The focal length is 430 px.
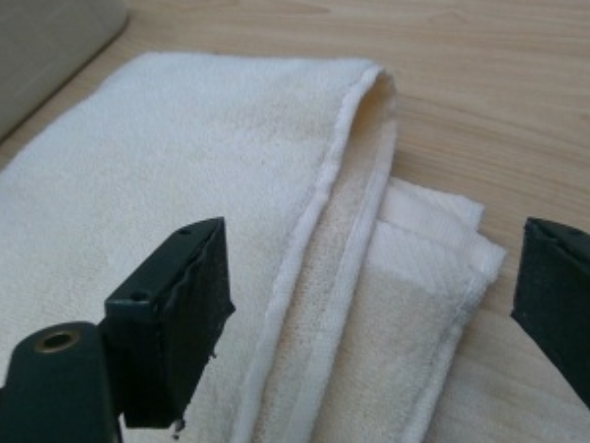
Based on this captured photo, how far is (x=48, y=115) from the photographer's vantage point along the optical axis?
0.279 m

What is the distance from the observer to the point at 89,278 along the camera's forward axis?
0.139m

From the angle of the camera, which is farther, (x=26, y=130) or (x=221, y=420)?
(x=26, y=130)

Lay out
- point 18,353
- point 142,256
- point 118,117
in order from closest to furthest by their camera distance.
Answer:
1. point 18,353
2. point 142,256
3. point 118,117

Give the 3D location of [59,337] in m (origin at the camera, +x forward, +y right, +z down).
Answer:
(0.068, -0.035, 0.018)

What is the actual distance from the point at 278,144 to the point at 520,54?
138mm

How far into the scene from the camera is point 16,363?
0.063 meters

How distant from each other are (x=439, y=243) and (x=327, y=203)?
0.123 ft

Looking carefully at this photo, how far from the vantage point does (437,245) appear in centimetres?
12.9

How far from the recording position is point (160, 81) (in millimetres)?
178

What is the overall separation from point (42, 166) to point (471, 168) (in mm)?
166

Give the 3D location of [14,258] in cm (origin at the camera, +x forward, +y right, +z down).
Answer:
(14.9, -9.1, 1.2)

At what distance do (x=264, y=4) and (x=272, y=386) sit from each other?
0.252m

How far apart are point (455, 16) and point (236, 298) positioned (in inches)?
7.77

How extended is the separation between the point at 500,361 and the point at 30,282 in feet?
0.497

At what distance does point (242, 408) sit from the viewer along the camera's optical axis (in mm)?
107

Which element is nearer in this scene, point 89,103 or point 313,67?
point 313,67

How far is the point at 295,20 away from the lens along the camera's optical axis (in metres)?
0.262

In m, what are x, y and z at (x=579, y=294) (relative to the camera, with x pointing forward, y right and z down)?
(0.071, 0.051, 0.013)

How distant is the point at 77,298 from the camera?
0.137 metres

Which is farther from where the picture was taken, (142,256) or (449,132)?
(449,132)

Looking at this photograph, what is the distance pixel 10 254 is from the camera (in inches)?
5.90

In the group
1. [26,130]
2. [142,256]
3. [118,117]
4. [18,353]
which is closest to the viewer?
[18,353]
